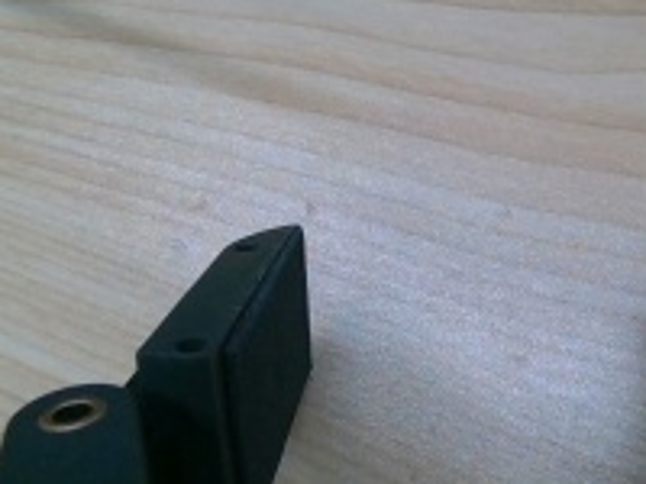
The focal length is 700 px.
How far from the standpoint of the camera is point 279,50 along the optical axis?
0.143 meters

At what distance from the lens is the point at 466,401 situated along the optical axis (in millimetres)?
102

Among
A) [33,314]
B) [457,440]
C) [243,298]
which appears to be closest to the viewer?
[243,298]

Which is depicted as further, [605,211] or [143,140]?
[143,140]

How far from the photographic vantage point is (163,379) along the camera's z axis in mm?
67

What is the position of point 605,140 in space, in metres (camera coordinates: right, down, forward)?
(0.051, -0.019, 0.122)

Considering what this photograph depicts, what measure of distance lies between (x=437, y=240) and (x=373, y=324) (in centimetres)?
1.8

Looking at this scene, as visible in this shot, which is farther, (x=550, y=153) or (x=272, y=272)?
(x=550, y=153)

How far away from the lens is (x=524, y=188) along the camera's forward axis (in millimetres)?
119

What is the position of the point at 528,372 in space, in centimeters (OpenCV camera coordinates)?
(3.1, 2.0, 10.3)

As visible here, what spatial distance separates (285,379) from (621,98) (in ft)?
0.280

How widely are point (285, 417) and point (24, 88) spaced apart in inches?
3.77

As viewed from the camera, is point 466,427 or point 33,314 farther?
point 33,314

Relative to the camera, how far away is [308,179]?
0.126m

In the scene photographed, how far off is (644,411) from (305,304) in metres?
0.052

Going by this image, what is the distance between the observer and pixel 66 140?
0.454 ft

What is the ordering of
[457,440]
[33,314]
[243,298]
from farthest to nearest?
[33,314] > [457,440] > [243,298]

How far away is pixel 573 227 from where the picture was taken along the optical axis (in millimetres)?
114

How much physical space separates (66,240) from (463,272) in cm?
6.7

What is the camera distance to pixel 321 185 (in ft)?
0.411

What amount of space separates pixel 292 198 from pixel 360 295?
23mm

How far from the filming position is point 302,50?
0.142 meters

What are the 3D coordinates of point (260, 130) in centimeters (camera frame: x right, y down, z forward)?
(-1.1, -2.0, 13.3)
